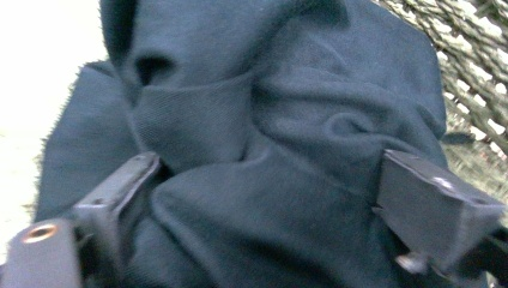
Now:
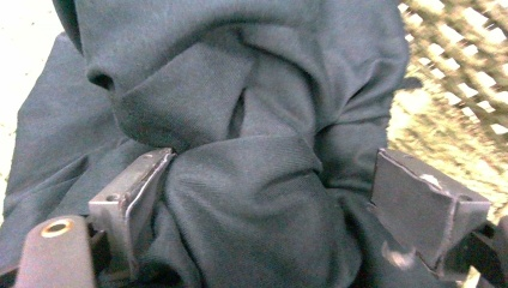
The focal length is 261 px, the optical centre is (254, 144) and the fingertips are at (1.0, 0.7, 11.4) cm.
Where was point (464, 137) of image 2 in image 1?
[491, 172]
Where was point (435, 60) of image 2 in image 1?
[460, 96]
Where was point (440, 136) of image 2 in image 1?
[466, 170]
